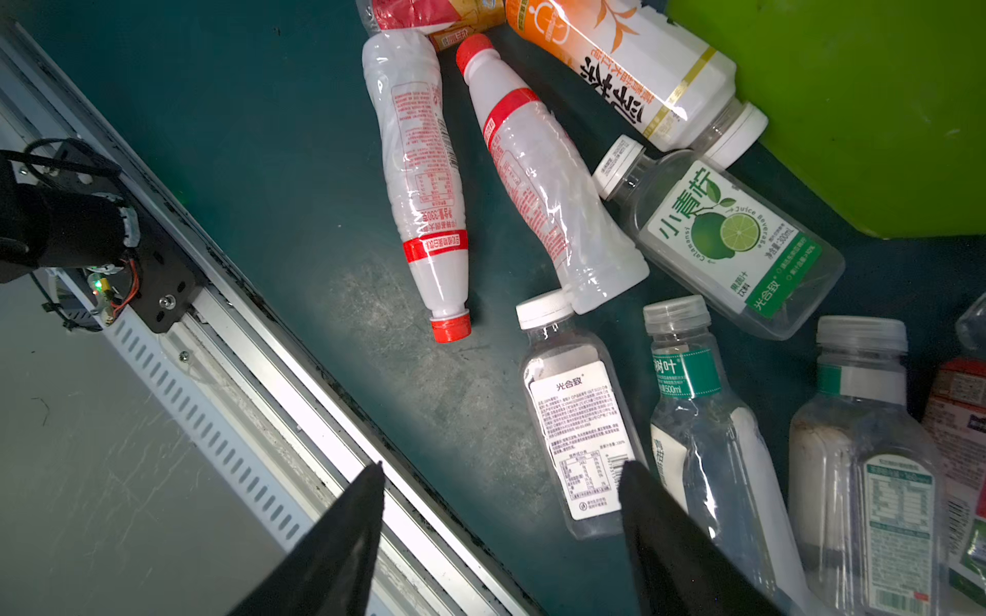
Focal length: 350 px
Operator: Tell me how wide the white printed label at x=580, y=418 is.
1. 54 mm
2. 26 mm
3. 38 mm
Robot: 1
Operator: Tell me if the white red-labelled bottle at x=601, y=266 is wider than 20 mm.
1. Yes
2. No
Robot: 1
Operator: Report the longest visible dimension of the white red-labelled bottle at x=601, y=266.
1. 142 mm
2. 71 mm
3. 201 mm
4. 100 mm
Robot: 3
